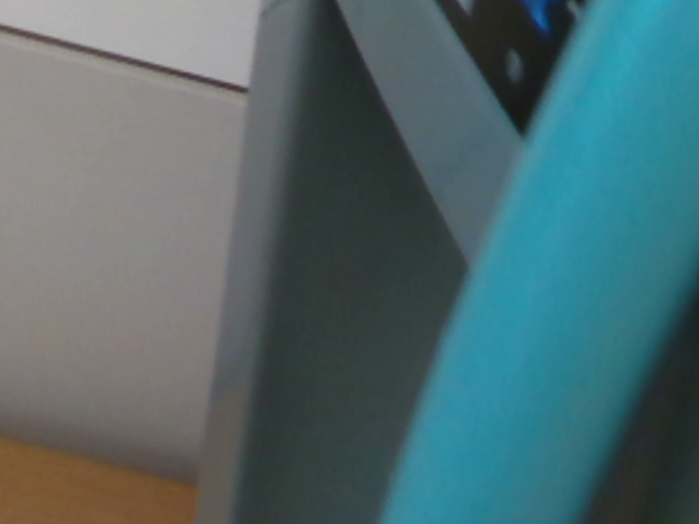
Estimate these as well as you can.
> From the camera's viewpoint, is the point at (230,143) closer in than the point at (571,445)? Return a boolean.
False
